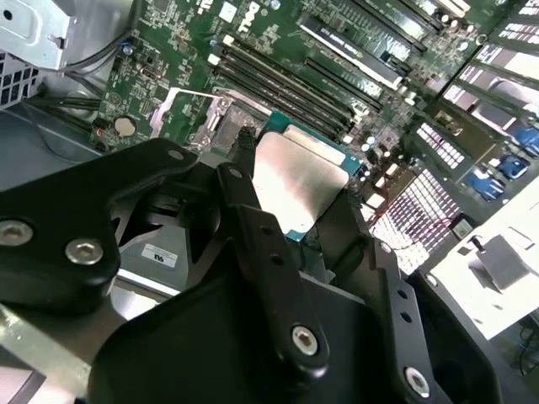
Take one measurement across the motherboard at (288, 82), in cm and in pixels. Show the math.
Actual size ≈ 32.7 cm
Edge pixels: (109, 82), (446, 82)
Size in the image = 446 − 109 = 337 px
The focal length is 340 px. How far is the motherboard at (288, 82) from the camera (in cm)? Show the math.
Distance = focal length × actual size / size in the image = 340 × 32.7 / 337 = 33.0 cm
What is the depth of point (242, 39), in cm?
30.1
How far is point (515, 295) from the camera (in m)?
0.507
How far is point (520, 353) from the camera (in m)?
2.060
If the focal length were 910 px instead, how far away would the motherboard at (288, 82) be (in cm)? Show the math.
Distance = focal length × actual size / size in the image = 910 × 32.7 / 337 = 88.3 cm
